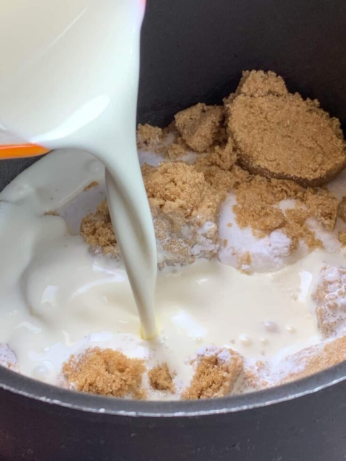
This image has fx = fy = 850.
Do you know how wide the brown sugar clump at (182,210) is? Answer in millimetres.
49 millimetres

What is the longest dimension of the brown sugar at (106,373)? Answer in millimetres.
36 millimetres

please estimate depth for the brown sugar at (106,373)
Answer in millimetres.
380 millimetres

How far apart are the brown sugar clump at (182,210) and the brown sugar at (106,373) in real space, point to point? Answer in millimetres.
90 millimetres

